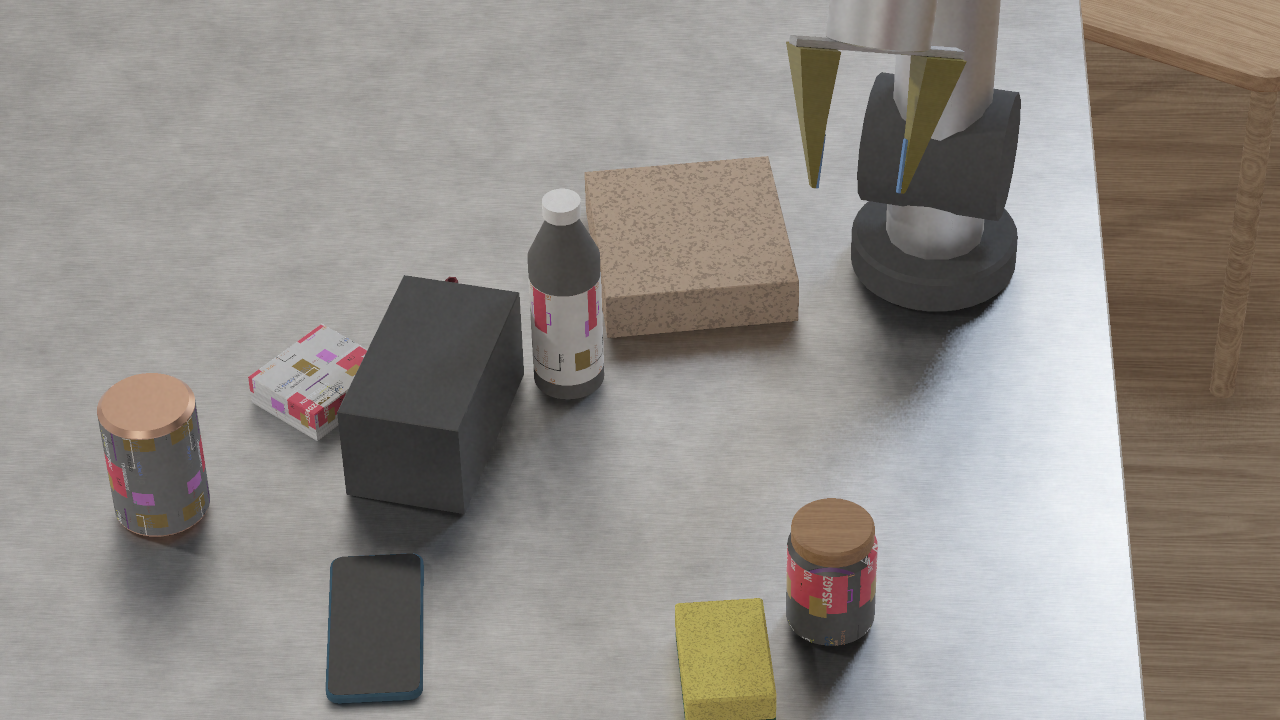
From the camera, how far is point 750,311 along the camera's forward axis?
2516mm

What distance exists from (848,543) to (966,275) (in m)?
0.40

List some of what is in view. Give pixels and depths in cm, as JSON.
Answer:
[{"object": "box", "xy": [691, 247], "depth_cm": 253.6}, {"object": "phone", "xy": [375, 628], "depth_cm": 226.2}]

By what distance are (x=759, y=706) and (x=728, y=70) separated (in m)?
0.81

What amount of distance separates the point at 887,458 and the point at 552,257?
307 mm

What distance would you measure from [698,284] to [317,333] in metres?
0.31

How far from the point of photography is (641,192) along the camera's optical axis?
2.59 meters

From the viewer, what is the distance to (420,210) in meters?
2.65

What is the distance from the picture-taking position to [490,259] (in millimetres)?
2598

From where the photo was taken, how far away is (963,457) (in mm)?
2401

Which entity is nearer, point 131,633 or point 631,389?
point 131,633

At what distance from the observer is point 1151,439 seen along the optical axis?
345.3 cm

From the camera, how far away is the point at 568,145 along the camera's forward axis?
2.72 metres

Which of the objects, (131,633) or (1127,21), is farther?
(1127,21)

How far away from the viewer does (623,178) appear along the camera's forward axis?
8.556 feet

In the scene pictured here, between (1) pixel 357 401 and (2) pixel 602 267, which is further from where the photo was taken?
(2) pixel 602 267

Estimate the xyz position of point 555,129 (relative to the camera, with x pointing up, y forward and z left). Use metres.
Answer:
(0.207, 2.735, 0.076)

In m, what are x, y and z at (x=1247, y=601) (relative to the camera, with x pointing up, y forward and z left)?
(-0.258, 3.259, -0.648)
